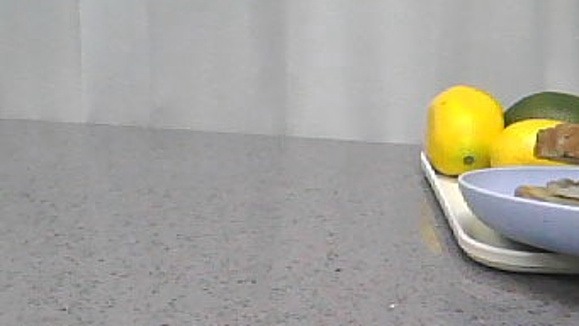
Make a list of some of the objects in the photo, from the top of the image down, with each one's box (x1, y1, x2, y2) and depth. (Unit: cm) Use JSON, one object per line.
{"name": "yellow lemon", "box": [424, 85, 504, 177], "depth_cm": 62.8}
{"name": "yellow lemon", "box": [489, 119, 562, 166], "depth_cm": 60.0}

